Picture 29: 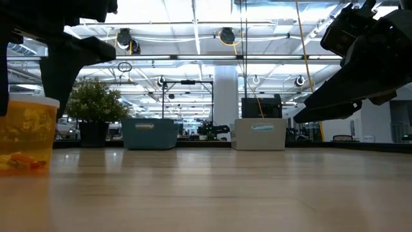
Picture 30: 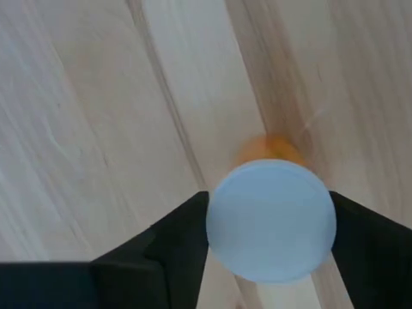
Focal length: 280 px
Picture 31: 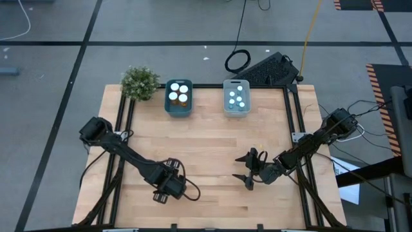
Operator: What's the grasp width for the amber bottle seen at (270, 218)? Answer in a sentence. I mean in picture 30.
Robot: The width across the amber bottle seen at (270, 218) works out to 4.3 centimeters.
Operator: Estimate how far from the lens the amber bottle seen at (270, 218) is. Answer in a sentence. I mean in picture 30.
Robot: The scene depth at the amber bottle seen at (270, 218) is 9.3 centimeters.
